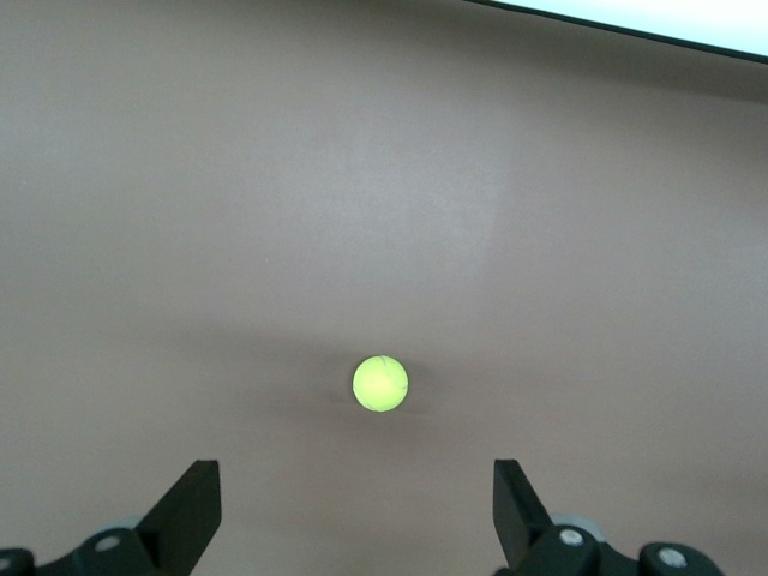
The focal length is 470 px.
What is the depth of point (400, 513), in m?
0.607
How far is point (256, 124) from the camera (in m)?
0.563
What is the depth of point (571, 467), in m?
0.608
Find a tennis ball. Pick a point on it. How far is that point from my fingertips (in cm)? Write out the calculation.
Where the fingertips would meet: pixel (358, 469), depth ~ 16.4 cm
Tennis ball: pixel (381, 384), depth ~ 54.1 cm
Forward = object depth - fingertip depth = 54.1 - 16.4 = 37.7 cm
Right of the fingertips ~ 0.2 cm
Down from the fingertips ~ 4.4 cm
Total distance = sqrt(forward**2 + right**2 + down**2) = sqrt(37.7**2 + 0.2**2 + 4.4**2) = 38.0 cm
